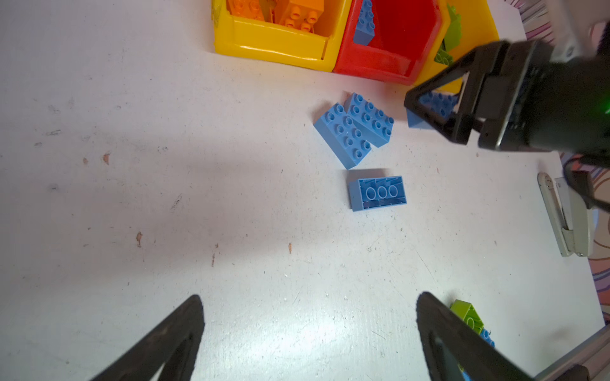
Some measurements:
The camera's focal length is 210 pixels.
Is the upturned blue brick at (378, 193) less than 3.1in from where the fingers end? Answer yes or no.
no

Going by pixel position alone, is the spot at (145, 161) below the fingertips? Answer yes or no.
no

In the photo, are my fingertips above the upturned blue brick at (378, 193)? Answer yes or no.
no

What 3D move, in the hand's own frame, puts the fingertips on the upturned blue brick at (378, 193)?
right: 3.2in, then down: 1.0in, then forward: 5.8in

